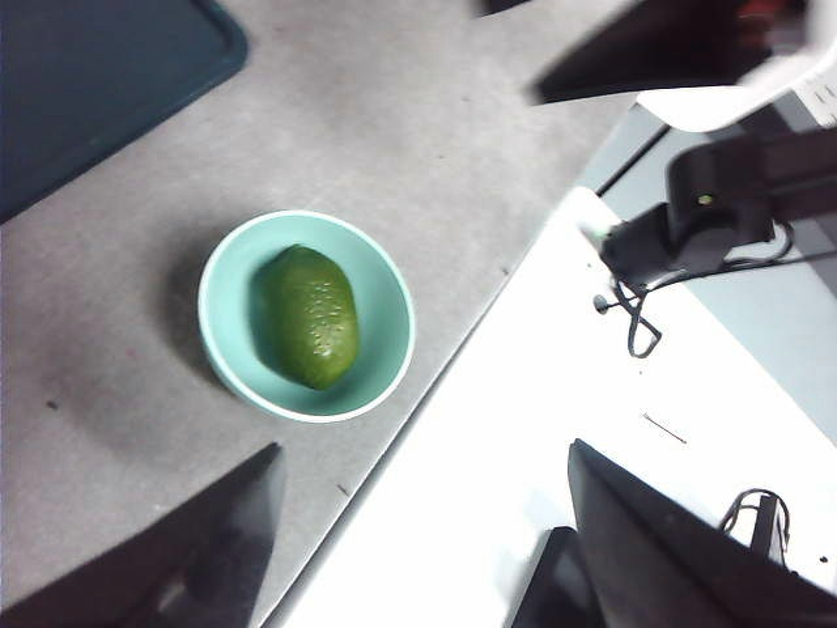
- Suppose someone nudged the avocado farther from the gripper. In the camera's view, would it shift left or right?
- left
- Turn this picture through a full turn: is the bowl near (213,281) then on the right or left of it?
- left
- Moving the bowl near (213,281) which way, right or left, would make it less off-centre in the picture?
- right
